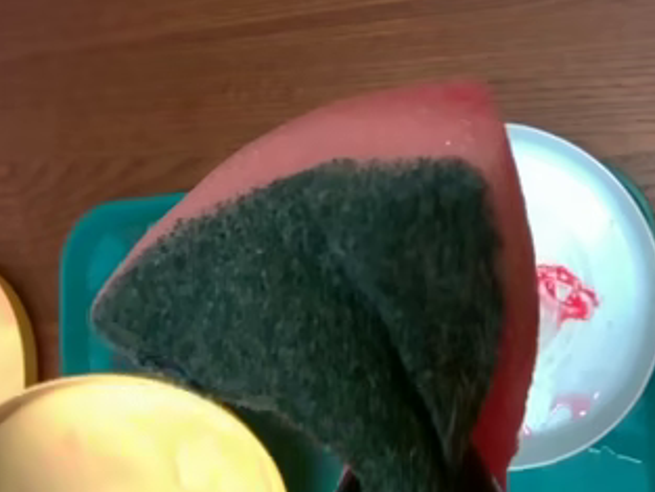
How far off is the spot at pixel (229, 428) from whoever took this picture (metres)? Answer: 0.371 metres from the camera.
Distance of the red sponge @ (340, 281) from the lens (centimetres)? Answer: 9.7 centimetres from the camera.
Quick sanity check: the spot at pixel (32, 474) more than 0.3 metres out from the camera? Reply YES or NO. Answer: YES
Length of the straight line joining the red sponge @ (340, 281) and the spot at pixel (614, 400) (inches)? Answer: Just about 11.5 inches.
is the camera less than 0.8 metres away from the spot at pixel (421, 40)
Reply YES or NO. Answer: YES
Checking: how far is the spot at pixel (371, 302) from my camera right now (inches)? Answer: Somewhere near 3.8 inches.
